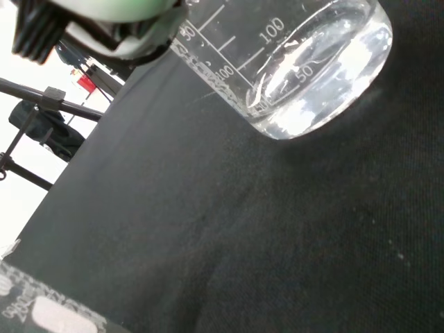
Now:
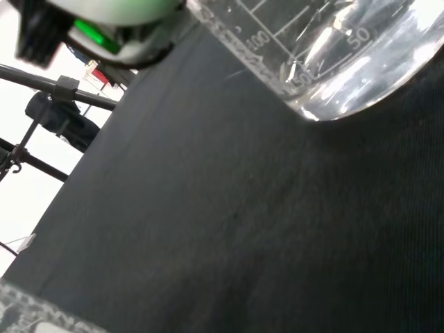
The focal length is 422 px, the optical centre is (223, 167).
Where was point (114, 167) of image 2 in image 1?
[98, 176]
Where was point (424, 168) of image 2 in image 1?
[341, 178]
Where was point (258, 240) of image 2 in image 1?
[219, 236]
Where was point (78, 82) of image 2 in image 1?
[64, 93]
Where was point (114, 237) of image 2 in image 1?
[96, 239]
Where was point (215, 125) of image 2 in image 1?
[191, 140]
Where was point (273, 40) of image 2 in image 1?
[237, 73]
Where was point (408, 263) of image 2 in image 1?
[321, 248]
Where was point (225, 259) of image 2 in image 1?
[192, 252]
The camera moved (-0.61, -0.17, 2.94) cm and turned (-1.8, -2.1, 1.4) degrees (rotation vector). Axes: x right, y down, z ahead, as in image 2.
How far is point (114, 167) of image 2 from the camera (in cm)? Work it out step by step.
Same point in image 1: (98, 176)
Lens distortion: small
Corrected for the turn = (98, 176) rotated by (1.8, 2.1, -1.4) degrees = (115, 166)
Shift in x = 115 - 114 = 1 px, too small to triangulate
Estimated depth: about 38.7 cm
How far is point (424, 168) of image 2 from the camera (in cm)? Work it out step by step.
Same point in image 1: (341, 178)
Lens distortion: small
Corrected for the turn = (341, 178) rotated by (1.8, 2.1, -1.4) degrees = (358, 162)
Shift in x = 358 - 424 = -66 px
Pixels from centre = 358 - 223 = 135 px
Depth = (focal length * move right - pixels from centre * move ahead) / shift = (422 * (-0.61) - 135 * 2.94) / (-66) = (-257.42 - 396.9) / (-66) = -654.32 / (-66) = 9.9 cm
